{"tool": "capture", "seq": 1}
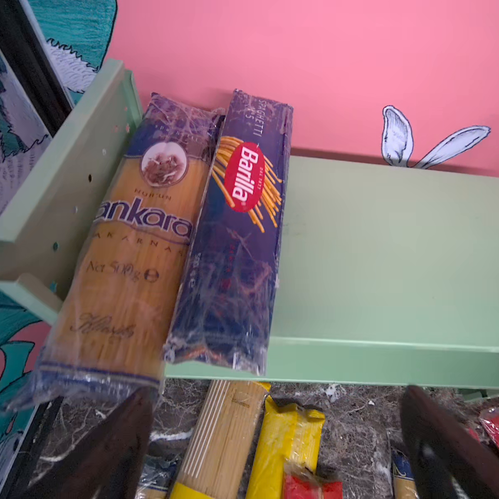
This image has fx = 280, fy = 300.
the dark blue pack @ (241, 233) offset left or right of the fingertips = Left 21 mm.
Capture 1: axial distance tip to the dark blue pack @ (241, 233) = 121 mm.
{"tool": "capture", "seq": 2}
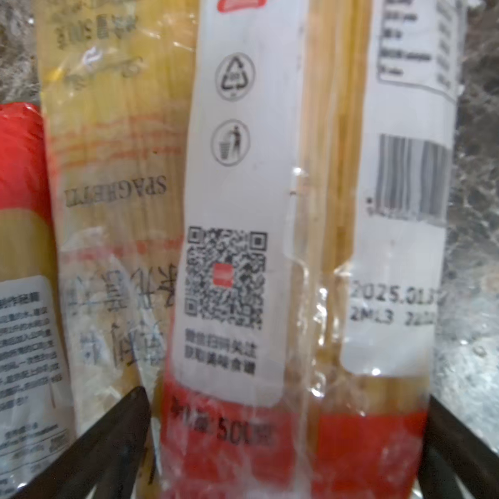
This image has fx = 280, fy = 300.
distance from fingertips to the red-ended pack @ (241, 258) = 53 mm.
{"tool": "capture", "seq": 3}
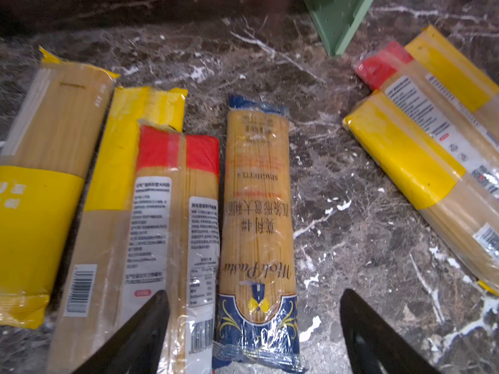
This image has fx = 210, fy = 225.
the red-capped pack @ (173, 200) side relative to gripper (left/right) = Left.
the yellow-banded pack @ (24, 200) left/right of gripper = Left.
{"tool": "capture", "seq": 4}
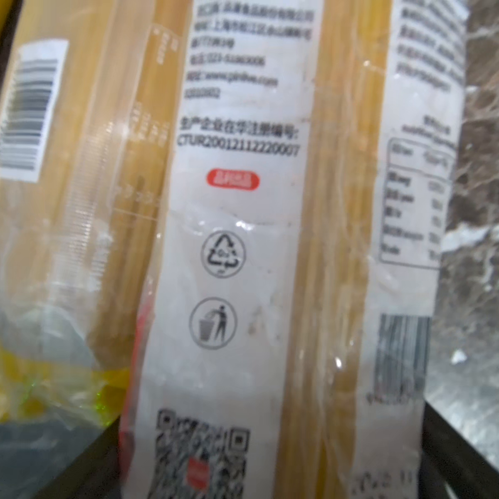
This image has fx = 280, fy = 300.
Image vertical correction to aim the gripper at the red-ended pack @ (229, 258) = Up.
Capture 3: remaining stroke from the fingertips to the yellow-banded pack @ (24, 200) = 110 mm.
